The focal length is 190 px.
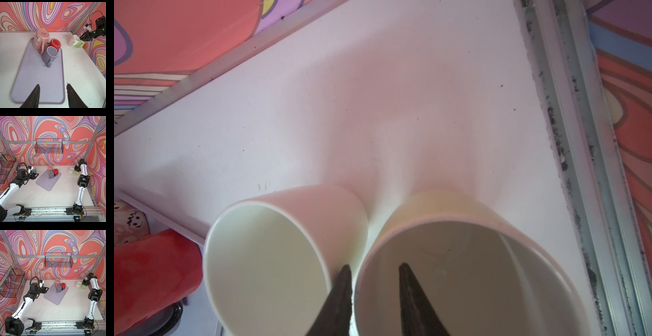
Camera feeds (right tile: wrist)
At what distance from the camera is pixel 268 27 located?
21.9 centimetres

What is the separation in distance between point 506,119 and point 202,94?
0.333m

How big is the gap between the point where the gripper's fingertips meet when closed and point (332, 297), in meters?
0.027

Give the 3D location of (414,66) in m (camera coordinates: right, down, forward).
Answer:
(0.037, -0.083, 0.165)

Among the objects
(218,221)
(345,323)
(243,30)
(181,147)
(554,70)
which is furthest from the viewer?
(181,147)

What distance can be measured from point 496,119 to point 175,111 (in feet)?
1.233

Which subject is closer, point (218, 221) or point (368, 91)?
point (218, 221)

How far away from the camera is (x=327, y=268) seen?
0.085 metres

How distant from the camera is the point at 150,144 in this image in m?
0.265

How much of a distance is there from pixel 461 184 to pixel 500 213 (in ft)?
0.122

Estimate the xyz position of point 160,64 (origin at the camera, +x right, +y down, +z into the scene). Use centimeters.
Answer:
(-26.2, -12.0, 23.3)

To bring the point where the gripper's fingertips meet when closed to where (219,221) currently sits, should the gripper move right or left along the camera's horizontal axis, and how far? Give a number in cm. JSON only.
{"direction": "left", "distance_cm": 8.2}

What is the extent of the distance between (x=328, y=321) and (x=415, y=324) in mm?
28

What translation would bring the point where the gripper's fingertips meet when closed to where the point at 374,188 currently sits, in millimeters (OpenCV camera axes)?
(3, -31, 86)

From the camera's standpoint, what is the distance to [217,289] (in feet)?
0.359

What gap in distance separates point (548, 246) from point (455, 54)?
0.161 meters

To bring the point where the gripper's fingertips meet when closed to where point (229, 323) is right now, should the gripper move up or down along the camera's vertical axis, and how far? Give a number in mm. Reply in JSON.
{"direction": "down", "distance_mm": 33}

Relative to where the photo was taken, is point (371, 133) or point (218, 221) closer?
point (218, 221)

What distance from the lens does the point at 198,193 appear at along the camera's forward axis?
24.6cm

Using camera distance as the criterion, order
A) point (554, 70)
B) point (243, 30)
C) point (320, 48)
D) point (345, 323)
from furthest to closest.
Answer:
1. point (243, 30)
2. point (320, 48)
3. point (554, 70)
4. point (345, 323)

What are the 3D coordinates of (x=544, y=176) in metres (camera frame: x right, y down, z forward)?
(0.133, 0.007, 0.145)

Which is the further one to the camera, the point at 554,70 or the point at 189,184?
the point at 189,184

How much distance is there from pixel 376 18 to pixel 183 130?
27.5cm

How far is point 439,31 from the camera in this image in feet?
0.519

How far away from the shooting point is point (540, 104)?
0.468ft

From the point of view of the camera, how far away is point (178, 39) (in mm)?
209

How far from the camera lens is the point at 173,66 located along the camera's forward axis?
0.242 m
